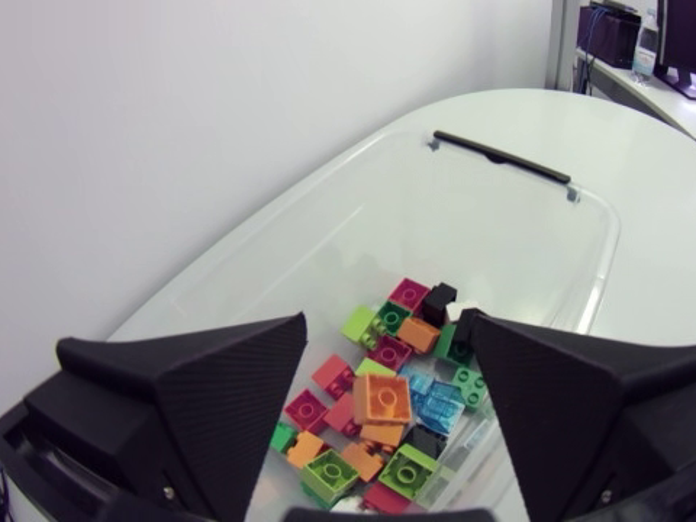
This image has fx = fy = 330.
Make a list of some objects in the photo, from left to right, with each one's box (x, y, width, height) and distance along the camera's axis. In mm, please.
- clear plastic bin: [112, 130, 507, 391], 236 mm
- lime green toy block: [270, 422, 27, 32], 226 mm
- red toy block: [284, 389, 44, 45], 253 mm
- orange toy block: [286, 431, 39, 37], 219 mm
- lime green toy block: [300, 450, 58, 53], 190 mm
- red toy block: [312, 355, 42, 44], 260 mm
- red toy block: [323, 393, 38, 45], 236 mm
- orange toy block: [341, 442, 43, 41], 206 mm
- orange toy block: [352, 374, 60, 51], 226 mm
- lime green toy block: [355, 357, 41, 19], 267 mm
- red toy block: [362, 481, 48, 34], 187 mm
- red toy block: [367, 335, 45, 36], 285 mm
- lime green toy block: [378, 444, 60, 56], 190 mm
- red toy block: [389, 278, 42, 35], 327 mm
- orange toy block: [396, 318, 43, 37], 281 mm
- lime green toy block: [452, 367, 35, 43], 255 mm

